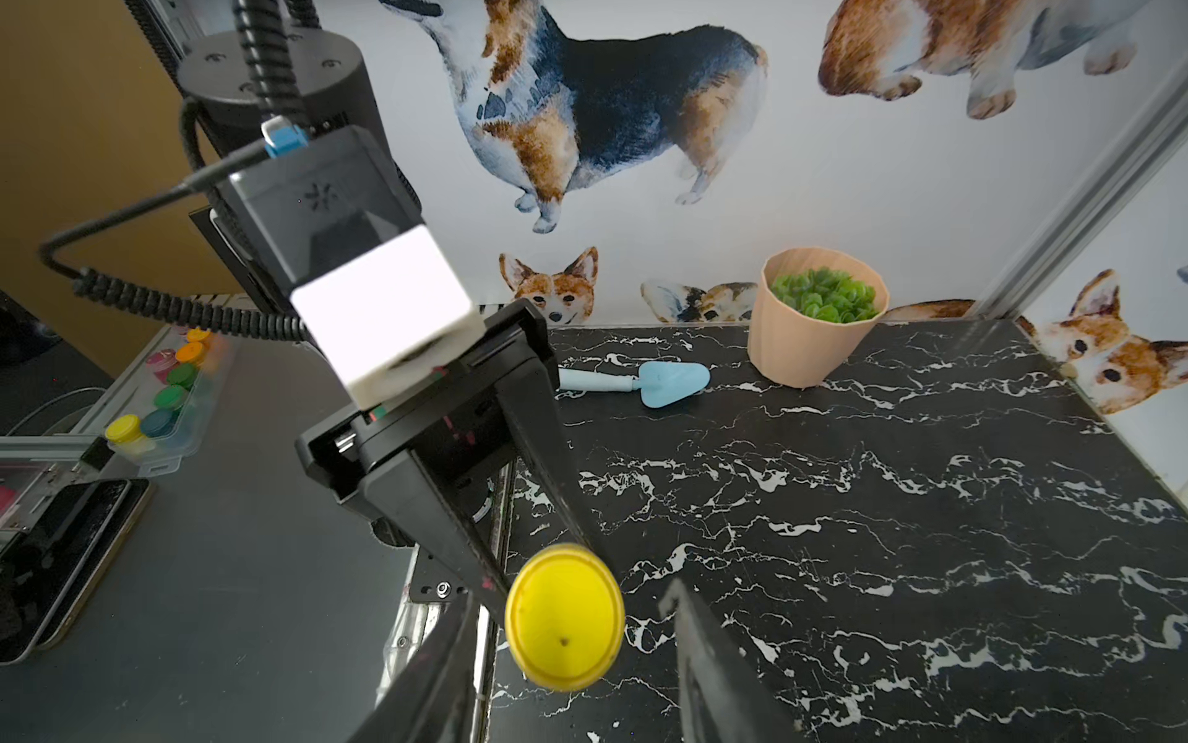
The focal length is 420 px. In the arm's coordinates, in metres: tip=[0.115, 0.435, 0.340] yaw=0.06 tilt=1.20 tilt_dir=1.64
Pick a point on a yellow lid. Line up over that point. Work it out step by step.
Yellow lid: pixel (563, 623)
Going straight down, the gripper lands at: (581, 637)
Error right in the image ≈ -0.005 m
Error up in the image ≈ 0.002 m
Image right, in the arm's axes = (cos(yaw), sin(yaw)) = (cos(0.06), sin(0.06)) = (0.998, 0.060)
Image up, in the arm's axes = (-sin(yaw), cos(yaw)) = (-0.060, 0.998)
Move = error right * image right + error up * image up = -0.005 * (0.998, 0.060) + 0.002 * (-0.060, 0.998) = (-0.005, 0.002) m
Goal = tip + move = (0.115, 0.435) + (-0.005, 0.002) = (0.110, 0.437) m
Distance to move = sqrt((-0.005)^2 + 0.002^2) = 0.005 m
Already lined up (within 0.02 m)? 0.005 < 0.02, so yes
